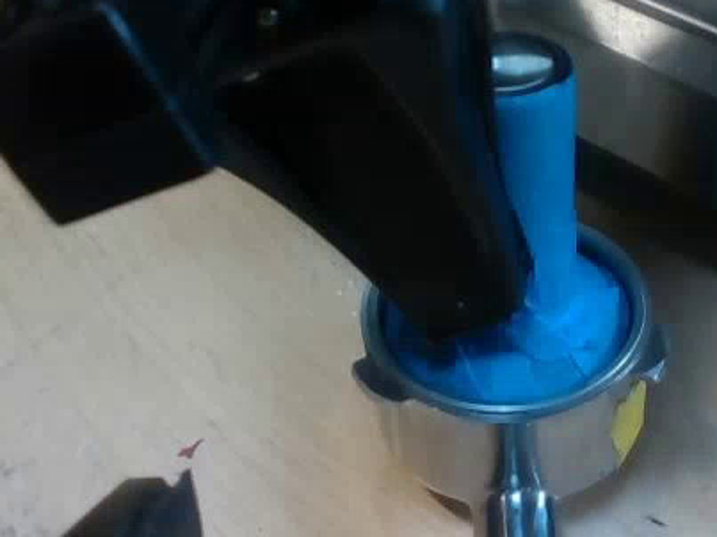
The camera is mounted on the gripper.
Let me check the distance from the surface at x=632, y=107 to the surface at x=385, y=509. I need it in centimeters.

About 11.1 cm.

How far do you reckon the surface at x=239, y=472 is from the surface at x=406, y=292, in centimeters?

About 7.9 cm.

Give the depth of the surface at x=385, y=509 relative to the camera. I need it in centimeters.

About 23.6 cm.

